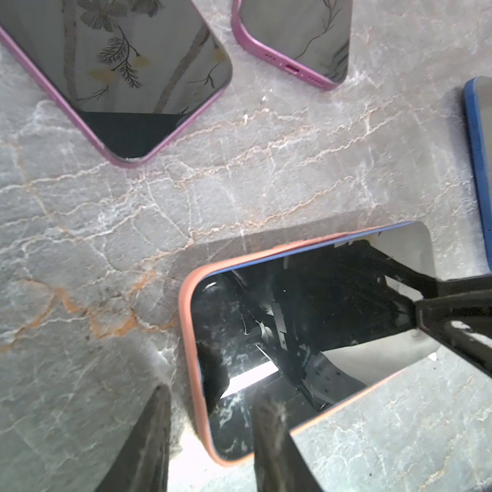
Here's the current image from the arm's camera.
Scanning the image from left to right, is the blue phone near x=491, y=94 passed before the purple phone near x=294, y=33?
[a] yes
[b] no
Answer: b
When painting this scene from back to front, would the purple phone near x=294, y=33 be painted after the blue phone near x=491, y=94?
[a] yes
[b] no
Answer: a
